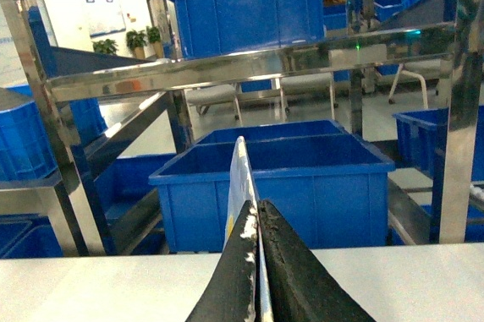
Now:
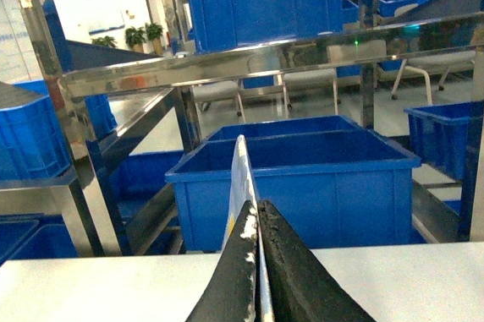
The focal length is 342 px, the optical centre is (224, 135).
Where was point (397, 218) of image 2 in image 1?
[372, 221]
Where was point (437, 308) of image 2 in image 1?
[401, 308]
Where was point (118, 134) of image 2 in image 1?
[107, 138]
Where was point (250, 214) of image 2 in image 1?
on the gripper
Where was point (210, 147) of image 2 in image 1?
[197, 150]
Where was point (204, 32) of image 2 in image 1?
[189, 38]
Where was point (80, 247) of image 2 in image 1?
[66, 247]
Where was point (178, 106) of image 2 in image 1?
[170, 109]
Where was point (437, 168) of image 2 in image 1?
[423, 172]
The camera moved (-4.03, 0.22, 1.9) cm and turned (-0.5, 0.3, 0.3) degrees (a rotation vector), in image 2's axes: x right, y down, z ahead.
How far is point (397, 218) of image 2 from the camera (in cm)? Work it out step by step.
Same point in image 1: (372, 221)
Lens distortion: small
Without the rotation = (372, 221) rotated by (0.5, -0.3, -0.3) degrees = (370, 217)
Shift in x = 370 - 397 = -27 px
Pixels from centre = 370 - 224 = 146 px
Depth = (focal length * move right - pixels from centre * move ahead) / shift = (342 * (-4.03) - 146 * 1.9) / (-27) = (-1378.26 - 277.4) / (-27) = -1655.66 / (-27) = 61.3 cm
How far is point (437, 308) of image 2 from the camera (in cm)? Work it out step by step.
Same point in image 1: (401, 308)
Lens distortion: small
Without the rotation = (401, 308) rotated by (0.5, -0.3, -0.3) degrees = (399, 303)
Shift in x = 399 - 437 = -38 px
Pixels from centre = 399 - 224 = 175 px
Depth = (focal length * move right - pixels from centre * move ahead) / shift = (342 * (-4.03) - 175 * 1.9) / (-38) = (-1378.26 - 332.5) / (-38) = -1710.76 / (-38) = 45.0 cm
